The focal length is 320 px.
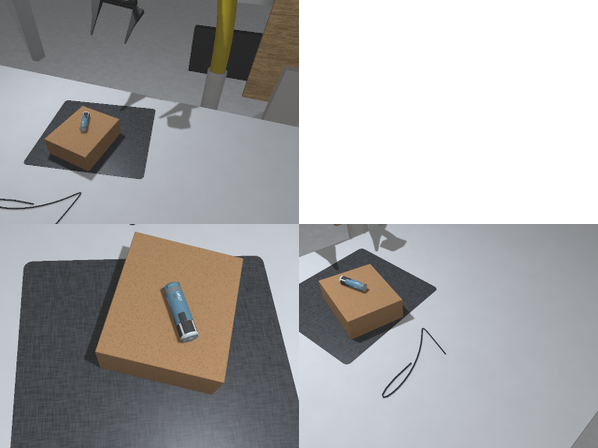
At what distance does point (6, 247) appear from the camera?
0.480m

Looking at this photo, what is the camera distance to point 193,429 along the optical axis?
0.392 metres

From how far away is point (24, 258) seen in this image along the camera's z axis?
47.4 cm

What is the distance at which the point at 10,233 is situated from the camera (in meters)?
0.490

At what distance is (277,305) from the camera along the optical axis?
465 mm

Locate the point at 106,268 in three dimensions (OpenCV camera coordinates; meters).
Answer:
(-0.063, -0.099, 0.474)

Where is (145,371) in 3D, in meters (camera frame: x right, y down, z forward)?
(-0.004, 0.042, 0.379)

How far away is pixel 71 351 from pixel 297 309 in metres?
0.331

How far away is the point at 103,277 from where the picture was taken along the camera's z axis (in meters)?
0.468

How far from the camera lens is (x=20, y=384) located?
15.92 inches

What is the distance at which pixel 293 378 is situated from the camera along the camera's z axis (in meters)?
0.422

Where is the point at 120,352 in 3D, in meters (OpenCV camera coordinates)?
(-0.031, 0.019, 0.358)

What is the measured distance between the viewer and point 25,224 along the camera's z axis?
0.497 m
